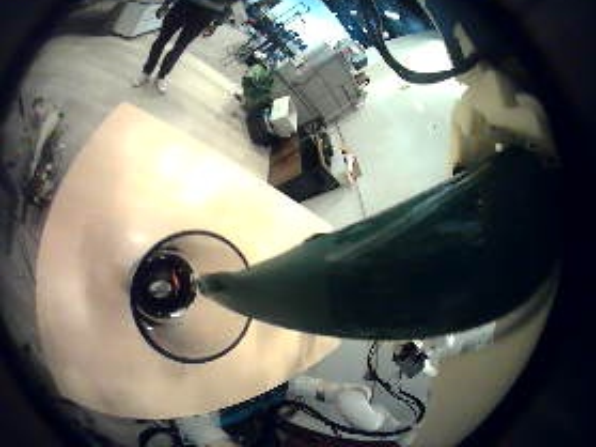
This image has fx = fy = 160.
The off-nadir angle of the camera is 59 deg.
